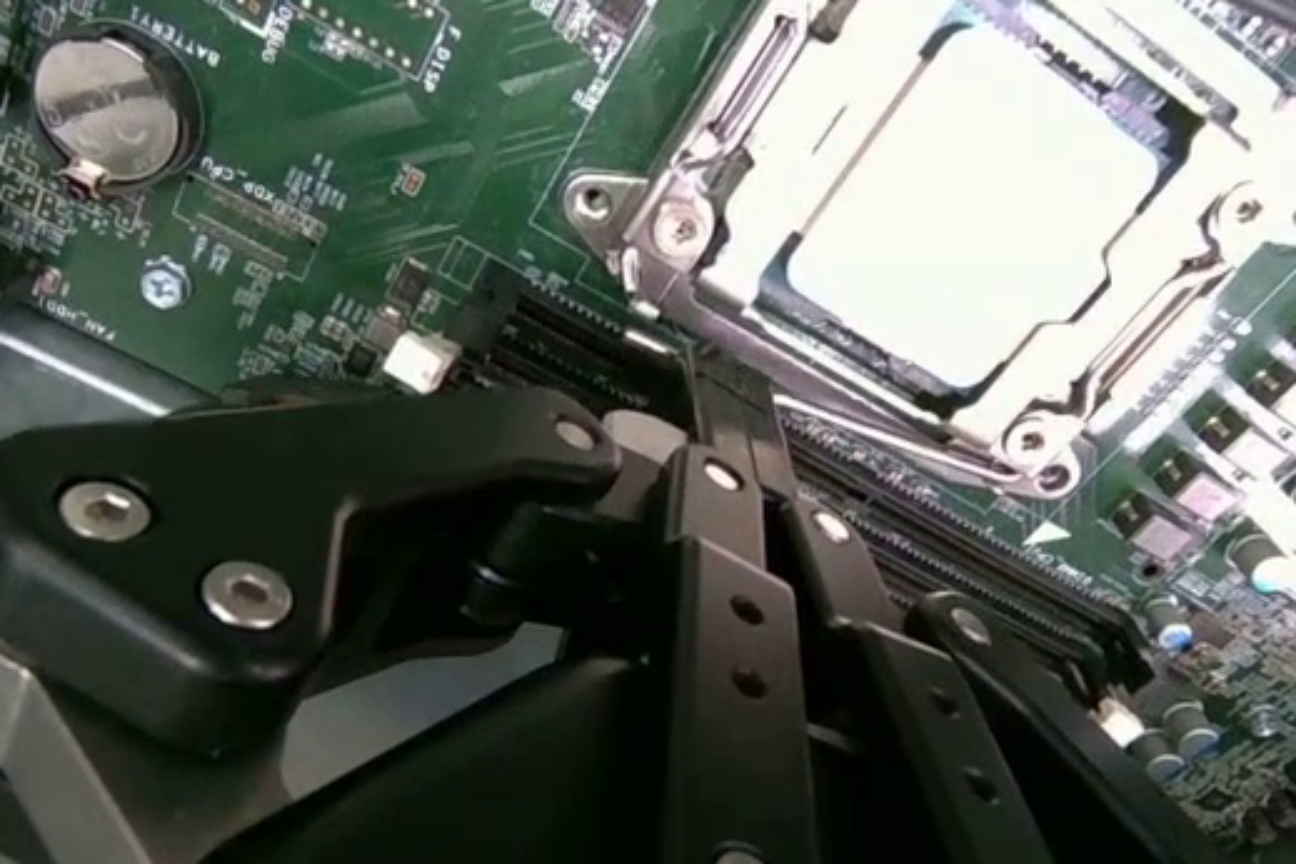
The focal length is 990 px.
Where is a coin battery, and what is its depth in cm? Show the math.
Position in the image: (103, 103)
Opposite edges: (44, 135), (192, 75)
Span in pixels = √((192 - 44)² + (135 - 75)²) = 160 px
Real span ≈ 2.3 cm
Depth = focal length × real span / span in pixels = 990 × 2.3 / 160 = 14.2 cm
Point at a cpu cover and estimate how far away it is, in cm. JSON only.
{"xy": [745, 106], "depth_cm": 13.6}
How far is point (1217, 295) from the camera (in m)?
0.16
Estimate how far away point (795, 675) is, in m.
0.09
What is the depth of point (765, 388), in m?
0.16
